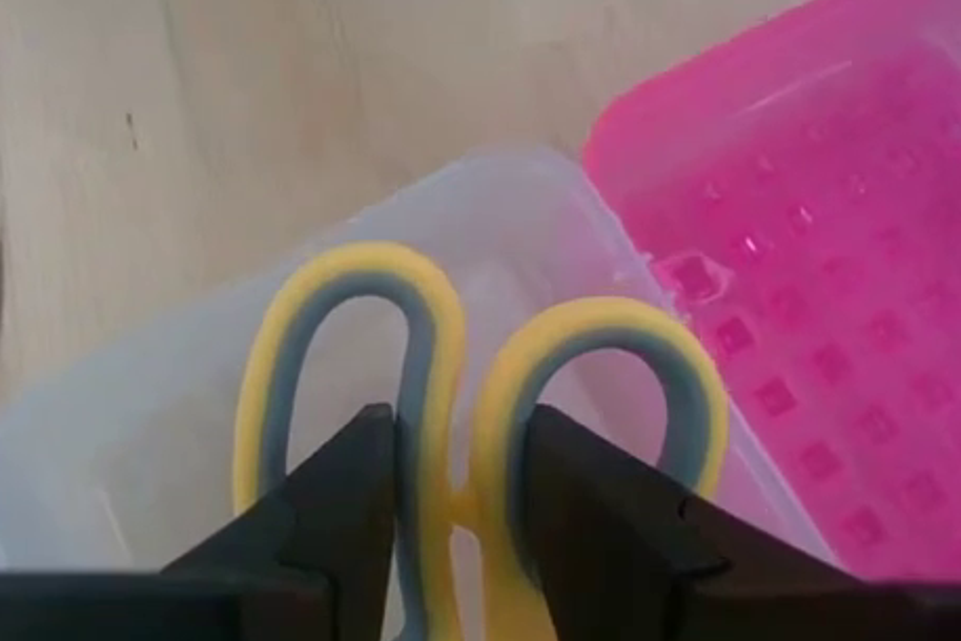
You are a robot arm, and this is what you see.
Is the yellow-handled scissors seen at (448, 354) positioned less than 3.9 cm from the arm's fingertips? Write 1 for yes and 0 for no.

1

